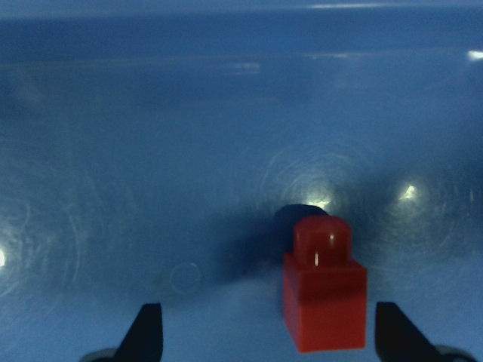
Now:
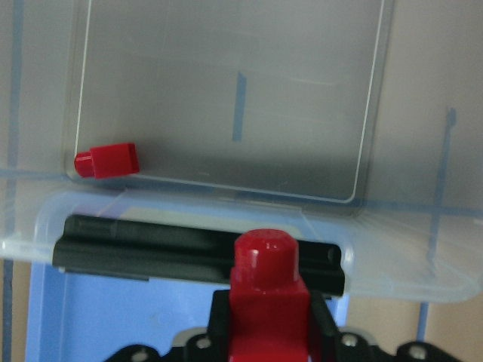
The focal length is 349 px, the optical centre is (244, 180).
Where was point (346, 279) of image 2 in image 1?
out of view
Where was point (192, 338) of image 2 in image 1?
on the gripper
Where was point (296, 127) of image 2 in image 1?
out of view
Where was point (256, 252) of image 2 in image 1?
moved
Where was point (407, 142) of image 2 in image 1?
out of view
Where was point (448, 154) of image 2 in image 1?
out of view
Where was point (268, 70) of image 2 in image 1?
out of view
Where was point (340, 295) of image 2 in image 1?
out of view
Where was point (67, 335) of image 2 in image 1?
out of view
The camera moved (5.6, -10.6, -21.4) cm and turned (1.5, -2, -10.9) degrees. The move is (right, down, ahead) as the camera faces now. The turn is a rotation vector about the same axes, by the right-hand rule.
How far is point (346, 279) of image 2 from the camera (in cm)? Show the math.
Match in image 1: out of view, so can't triangulate
Depth ≈ 21.9 cm
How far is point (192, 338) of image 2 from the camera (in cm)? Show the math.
Match in image 1: it moves with the camera, so can't triangulate
Depth ≈ 11.4 cm
